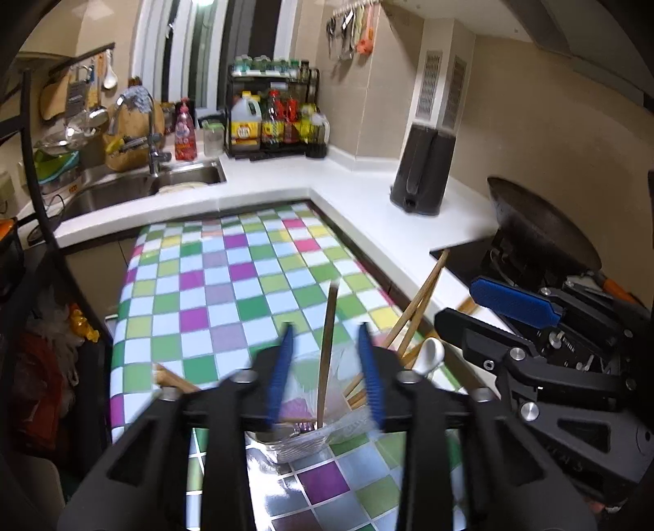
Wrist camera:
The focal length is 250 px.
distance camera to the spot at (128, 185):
0.745 meters.
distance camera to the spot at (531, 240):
0.349 meters.
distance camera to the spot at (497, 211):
0.427 meters.
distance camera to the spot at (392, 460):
0.230 meters.
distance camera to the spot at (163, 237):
0.506 meters.
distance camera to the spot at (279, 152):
0.990 meters.
